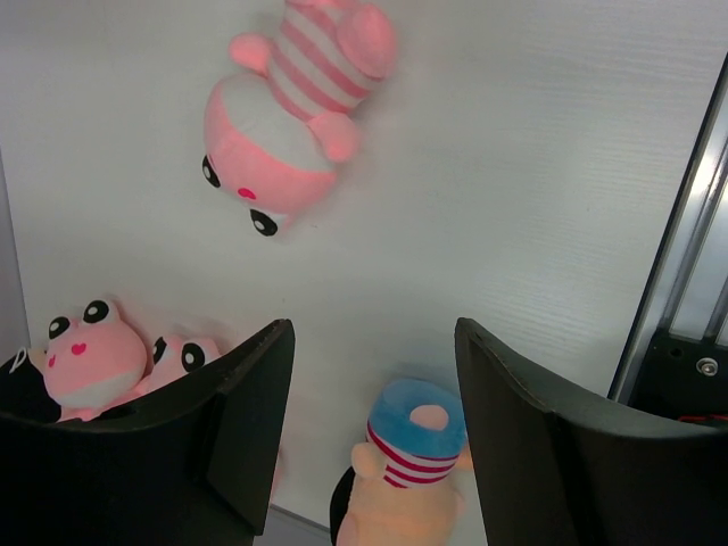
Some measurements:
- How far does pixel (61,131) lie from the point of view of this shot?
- 19.3 in
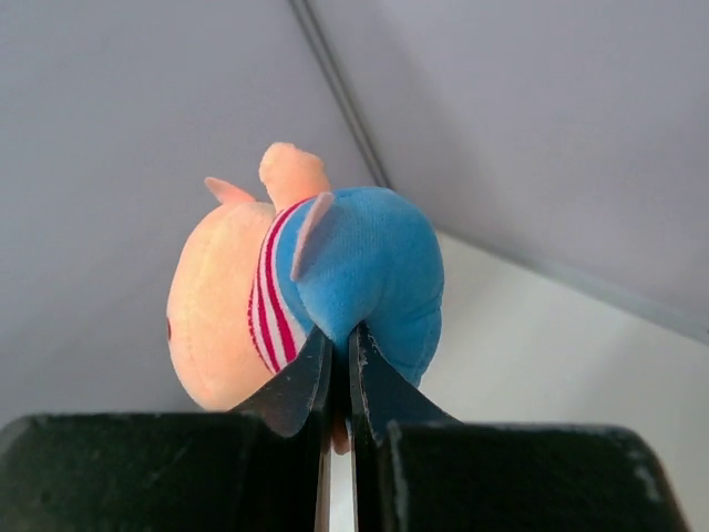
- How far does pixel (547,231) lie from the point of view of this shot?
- 27.0 in
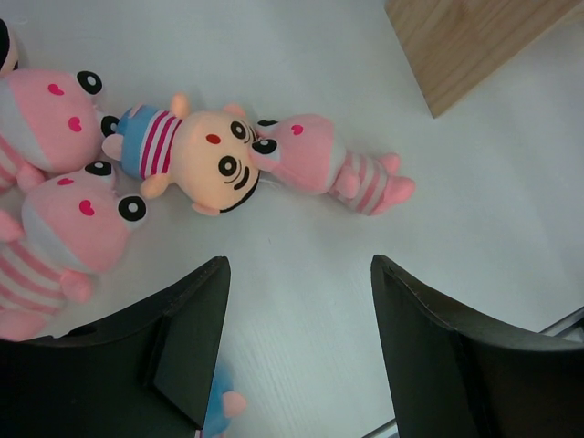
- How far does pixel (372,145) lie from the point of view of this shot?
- 20.5 in
